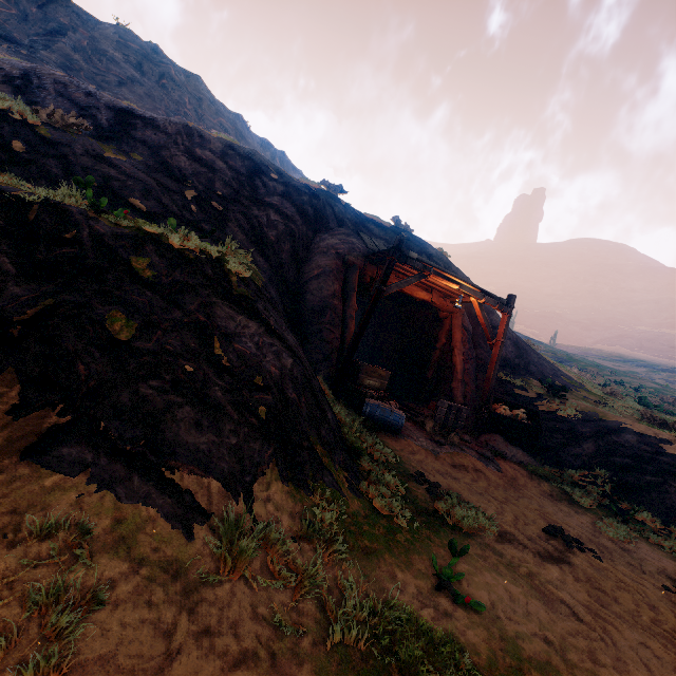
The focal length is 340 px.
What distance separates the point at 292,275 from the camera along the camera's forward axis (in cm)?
1086

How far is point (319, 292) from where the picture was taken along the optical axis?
34.5 feet

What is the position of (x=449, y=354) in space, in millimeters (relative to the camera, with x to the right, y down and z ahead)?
(4379, 643, 13281)

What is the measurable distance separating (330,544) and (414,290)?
1044 centimetres

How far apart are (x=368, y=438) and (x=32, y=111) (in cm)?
1217

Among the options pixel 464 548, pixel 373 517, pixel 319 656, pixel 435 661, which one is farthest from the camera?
pixel 373 517

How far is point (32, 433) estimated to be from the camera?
262 centimetres

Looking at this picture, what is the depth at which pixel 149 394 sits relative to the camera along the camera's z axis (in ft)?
10.6

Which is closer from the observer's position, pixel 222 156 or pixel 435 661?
pixel 435 661

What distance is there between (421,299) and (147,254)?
9840 mm

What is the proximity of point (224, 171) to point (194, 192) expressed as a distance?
8.37 feet

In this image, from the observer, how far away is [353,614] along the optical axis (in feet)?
7.27

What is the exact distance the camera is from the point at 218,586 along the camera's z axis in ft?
7.25

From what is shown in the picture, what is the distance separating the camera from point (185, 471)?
2811 mm

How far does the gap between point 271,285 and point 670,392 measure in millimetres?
42086

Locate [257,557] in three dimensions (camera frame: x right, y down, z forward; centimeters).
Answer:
(-62, 167, 258)

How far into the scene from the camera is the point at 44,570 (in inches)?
74.2

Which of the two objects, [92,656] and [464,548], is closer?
[92,656]

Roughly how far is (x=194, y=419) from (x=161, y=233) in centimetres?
352

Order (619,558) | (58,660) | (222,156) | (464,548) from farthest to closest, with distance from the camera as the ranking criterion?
1. (222,156)
2. (619,558)
3. (464,548)
4. (58,660)

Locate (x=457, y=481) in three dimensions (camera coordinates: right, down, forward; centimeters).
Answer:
(237, 284, 670)

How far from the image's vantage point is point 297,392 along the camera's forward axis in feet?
14.9

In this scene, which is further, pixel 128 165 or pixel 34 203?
pixel 128 165
